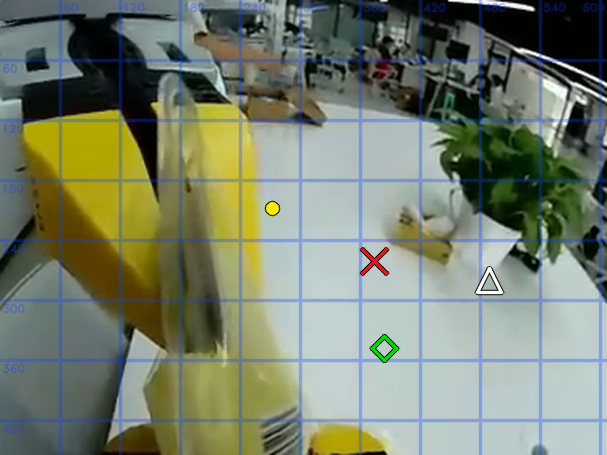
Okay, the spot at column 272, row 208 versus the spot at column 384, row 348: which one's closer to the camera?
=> The spot at column 384, row 348 is closest.
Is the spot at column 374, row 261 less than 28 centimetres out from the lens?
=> Nope.
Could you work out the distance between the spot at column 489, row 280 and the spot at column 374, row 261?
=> 27.9 centimetres
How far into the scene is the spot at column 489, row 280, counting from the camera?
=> It's roughly 66.8 centimetres from the lens.
